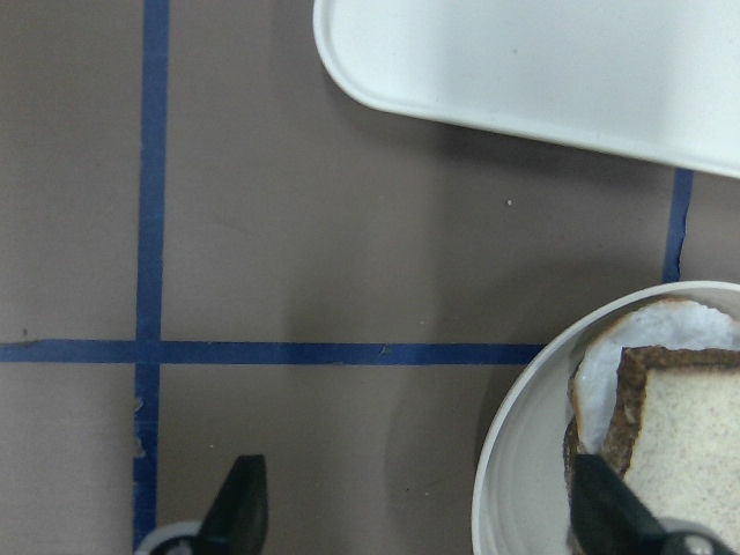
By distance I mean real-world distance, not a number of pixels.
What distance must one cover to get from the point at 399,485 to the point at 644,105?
0.207 meters

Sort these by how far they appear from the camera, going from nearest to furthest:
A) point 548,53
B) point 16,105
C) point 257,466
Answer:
point 257,466 → point 16,105 → point 548,53

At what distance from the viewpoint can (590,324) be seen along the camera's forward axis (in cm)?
23.0

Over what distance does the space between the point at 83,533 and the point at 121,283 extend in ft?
0.363

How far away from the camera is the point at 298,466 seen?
241mm

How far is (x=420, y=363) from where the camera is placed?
244 mm

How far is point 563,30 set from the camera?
0.769 ft

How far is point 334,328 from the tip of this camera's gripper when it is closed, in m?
0.089

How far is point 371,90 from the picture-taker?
0.224 m

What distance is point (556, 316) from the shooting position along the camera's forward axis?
0.251 meters

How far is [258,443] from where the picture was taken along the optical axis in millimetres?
238

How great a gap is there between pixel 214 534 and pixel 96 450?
145mm

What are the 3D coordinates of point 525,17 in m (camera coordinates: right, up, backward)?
(0.066, 0.113, -0.231)

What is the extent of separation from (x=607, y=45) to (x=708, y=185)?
0.083 meters

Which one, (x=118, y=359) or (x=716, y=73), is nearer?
(x=118, y=359)

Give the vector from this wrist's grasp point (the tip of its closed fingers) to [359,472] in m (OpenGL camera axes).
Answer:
(-0.019, -0.031, -0.086)

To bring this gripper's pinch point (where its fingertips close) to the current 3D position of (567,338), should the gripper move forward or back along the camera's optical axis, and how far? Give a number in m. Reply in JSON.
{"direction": "forward", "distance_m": 0.059}

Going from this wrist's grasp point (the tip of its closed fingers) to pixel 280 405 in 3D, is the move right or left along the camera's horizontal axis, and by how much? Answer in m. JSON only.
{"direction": "left", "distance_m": 0.053}

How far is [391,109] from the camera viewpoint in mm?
223

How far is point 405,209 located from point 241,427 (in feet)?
0.392

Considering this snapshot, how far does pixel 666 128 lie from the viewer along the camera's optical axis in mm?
247

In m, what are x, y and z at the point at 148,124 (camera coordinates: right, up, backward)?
(-0.090, 0.062, -0.215)

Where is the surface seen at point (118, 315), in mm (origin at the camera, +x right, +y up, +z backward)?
(-106, -15, -222)

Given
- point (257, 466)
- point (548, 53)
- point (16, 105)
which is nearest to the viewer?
point (257, 466)

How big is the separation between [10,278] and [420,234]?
0.554ft

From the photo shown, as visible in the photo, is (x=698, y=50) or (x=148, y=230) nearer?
(x=148, y=230)

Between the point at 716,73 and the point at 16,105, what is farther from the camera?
the point at 716,73
